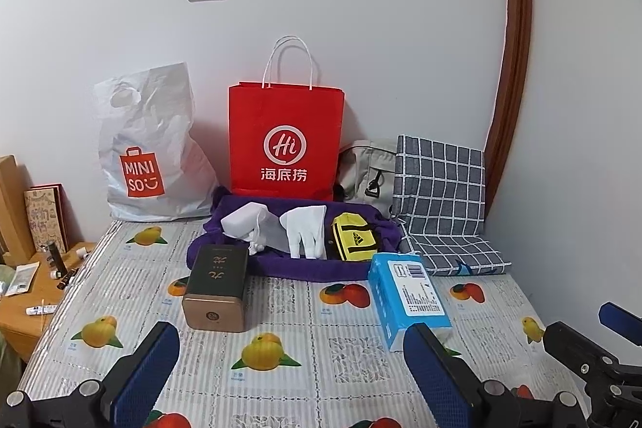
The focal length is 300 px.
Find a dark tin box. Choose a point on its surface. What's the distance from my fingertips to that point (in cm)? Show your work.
Where the fingertips would meet: at (290, 321), depth ≈ 13.1 cm
Dark tin box: at (216, 295), depth ≈ 37.1 cm
Ahead = object depth − fingertip depth = 37.1 − 13.1 = 24.0 cm
Right of the fingertips ≈ -9.5 cm
Down from the fingertips ≈ 3.1 cm
Straight-line distance = √(ahead² + right² + down²) = √(24.0² + (-9.5)² + 3.1²) = 26.0 cm
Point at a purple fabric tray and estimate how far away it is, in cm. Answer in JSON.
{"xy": [296, 268], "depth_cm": 48.4}
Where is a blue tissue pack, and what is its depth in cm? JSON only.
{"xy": [408, 300], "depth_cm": 39.2}
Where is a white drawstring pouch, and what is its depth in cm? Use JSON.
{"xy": [248, 222], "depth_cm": 54.3}
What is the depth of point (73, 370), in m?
0.297
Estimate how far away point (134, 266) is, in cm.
48.5
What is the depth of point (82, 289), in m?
0.419
